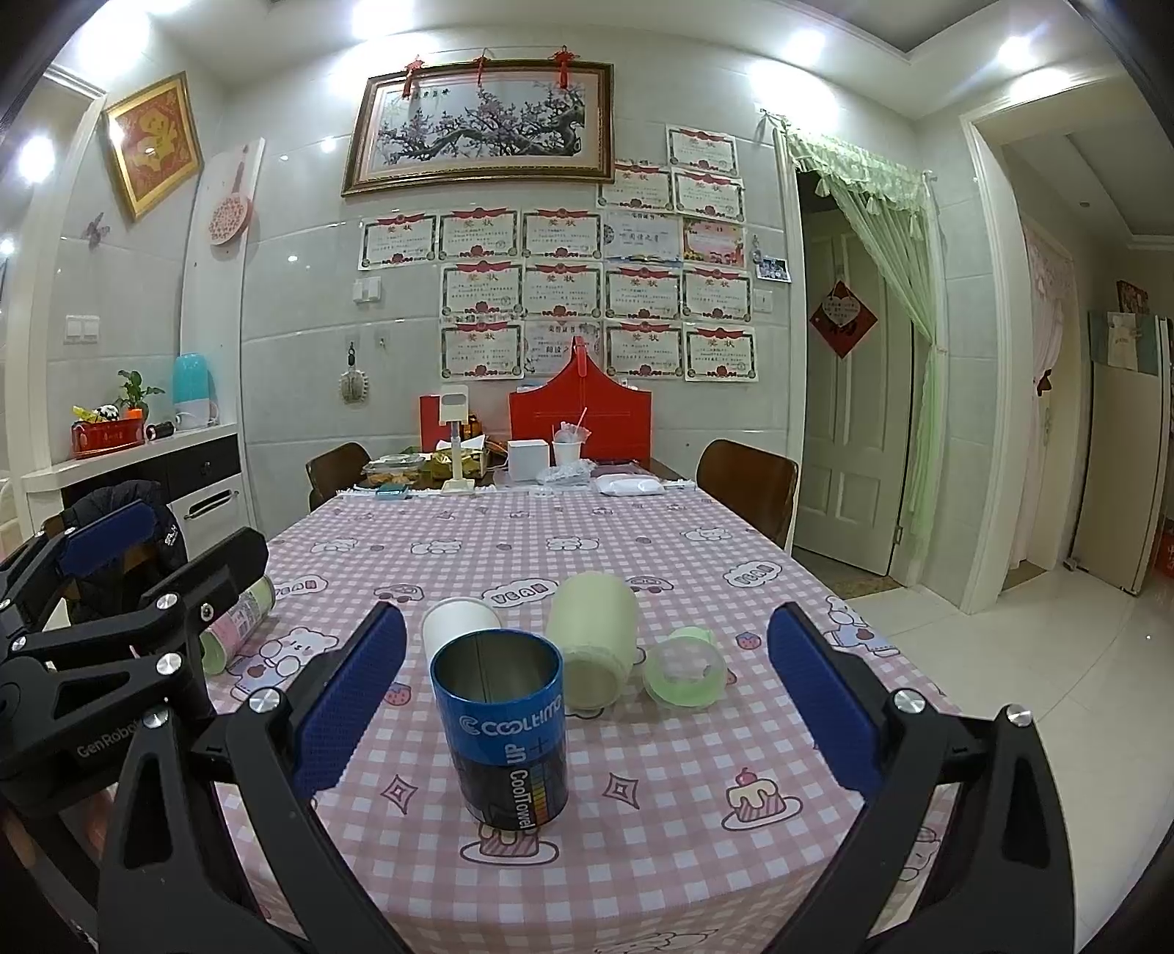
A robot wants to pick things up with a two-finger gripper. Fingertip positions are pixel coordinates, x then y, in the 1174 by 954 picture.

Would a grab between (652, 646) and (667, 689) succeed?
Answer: Yes

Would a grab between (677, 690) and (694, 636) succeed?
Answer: Yes

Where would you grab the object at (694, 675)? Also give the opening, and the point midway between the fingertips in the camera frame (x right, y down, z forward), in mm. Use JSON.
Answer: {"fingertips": [[637, 666], [734, 681]], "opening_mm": 77, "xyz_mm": [77, 150, 322]}

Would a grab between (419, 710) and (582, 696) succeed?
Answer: Yes

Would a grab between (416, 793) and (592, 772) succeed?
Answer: No

